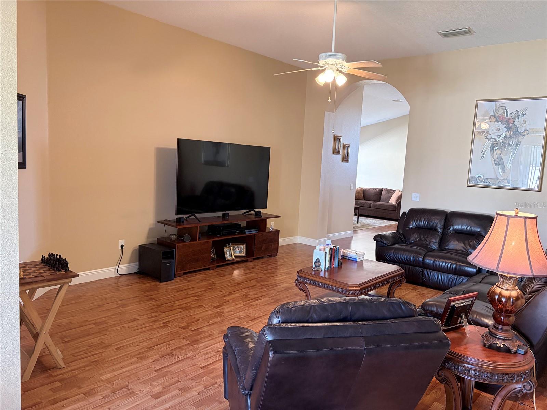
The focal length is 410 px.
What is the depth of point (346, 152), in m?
8.414
